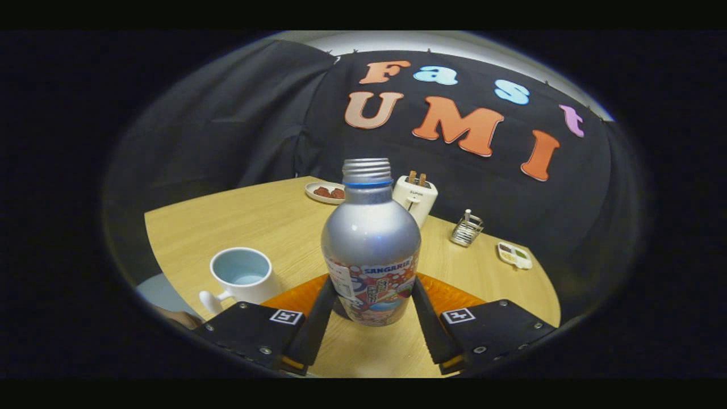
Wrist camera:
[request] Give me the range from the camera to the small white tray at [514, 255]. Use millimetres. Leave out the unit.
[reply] 452
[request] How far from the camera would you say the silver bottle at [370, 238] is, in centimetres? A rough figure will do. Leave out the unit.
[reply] 8
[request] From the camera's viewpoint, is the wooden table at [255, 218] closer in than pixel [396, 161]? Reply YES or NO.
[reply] YES.
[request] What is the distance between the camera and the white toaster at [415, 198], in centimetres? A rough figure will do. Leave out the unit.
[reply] 48
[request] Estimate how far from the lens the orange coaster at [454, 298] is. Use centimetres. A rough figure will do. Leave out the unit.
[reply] 9
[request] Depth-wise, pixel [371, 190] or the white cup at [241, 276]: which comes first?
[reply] pixel [371, 190]
